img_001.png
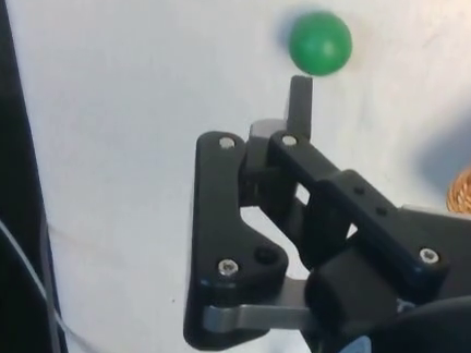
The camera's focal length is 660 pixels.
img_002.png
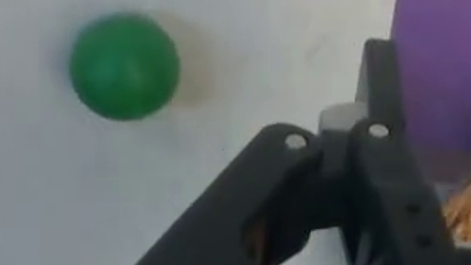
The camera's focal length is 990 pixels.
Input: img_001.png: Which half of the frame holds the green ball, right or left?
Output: Right
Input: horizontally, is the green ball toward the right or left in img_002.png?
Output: Left
